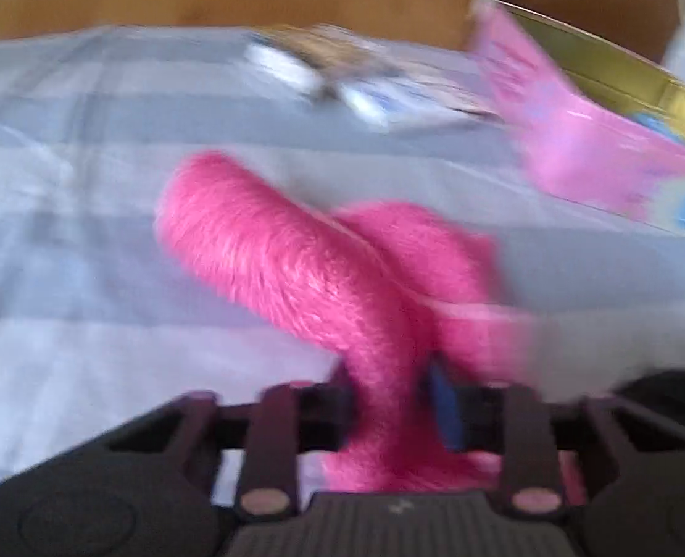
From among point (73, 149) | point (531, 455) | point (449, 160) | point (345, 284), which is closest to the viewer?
point (531, 455)

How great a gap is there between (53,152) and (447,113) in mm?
257

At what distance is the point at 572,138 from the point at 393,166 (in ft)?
0.383

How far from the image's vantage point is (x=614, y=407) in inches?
3.11

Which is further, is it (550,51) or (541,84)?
(550,51)

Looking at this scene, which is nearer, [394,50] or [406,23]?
[394,50]

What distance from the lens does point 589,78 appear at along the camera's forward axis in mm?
480

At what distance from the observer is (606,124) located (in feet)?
0.776

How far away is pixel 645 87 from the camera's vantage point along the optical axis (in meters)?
0.468

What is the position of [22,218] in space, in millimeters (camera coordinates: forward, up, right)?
(176, 25, -152)

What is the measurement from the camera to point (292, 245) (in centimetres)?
13.9

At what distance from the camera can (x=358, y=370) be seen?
0.127m

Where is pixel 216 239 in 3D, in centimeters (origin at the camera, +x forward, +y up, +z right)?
(14.9, 1.2, -4.2)

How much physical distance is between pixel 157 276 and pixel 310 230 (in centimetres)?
7.4

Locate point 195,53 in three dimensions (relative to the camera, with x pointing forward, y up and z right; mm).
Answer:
(325, 178, -124)

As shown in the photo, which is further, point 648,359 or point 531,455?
point 648,359

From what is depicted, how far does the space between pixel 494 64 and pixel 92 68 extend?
358mm

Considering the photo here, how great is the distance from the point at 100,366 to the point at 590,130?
0.934 ft

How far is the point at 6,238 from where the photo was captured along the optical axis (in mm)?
167

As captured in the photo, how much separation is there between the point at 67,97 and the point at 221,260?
208 millimetres

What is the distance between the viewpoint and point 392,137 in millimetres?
282

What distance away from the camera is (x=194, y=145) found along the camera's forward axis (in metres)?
0.236

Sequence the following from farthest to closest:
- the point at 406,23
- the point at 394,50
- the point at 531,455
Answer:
the point at 406,23, the point at 394,50, the point at 531,455
